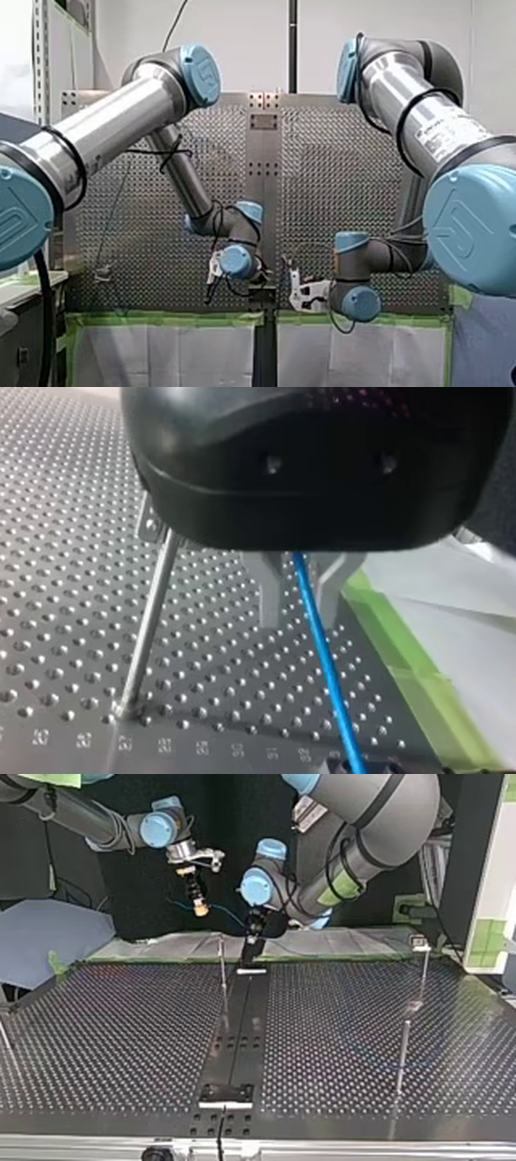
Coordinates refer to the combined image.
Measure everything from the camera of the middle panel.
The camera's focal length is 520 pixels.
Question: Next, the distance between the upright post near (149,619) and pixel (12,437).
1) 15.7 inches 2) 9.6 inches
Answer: 1

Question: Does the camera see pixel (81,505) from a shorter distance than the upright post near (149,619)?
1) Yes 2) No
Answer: 2

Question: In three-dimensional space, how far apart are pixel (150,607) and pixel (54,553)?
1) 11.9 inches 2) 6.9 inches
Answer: 2

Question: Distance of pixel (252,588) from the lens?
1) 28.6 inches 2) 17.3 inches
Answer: 2

